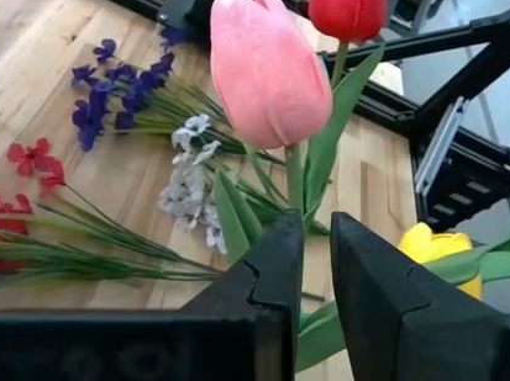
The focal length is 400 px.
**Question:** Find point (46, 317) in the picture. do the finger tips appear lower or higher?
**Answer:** The finger tips are higher in the picture.

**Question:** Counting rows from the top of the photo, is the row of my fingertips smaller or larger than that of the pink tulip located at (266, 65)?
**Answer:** The row number is larger for the fingertips.

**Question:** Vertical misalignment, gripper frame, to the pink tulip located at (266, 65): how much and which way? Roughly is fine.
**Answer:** Approximately 39 millimeters up.

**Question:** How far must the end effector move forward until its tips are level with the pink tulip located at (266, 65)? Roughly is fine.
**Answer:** 46 millimeters in the pointing direction.

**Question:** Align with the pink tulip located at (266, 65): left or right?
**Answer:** Hmm, left.

